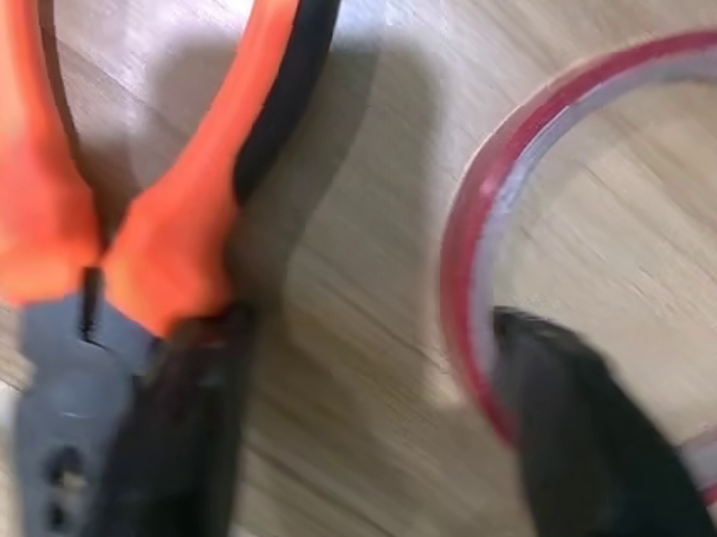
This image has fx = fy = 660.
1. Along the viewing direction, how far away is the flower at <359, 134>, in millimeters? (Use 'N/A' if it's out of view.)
N/A
2. Where in the image can you see the pliers? (Use 'N/A' if it's out of view.)
<177, 235>
3. What's the 3D distance point <71, 329> to point <647, 445>, in millimeters?
roughly 89mm
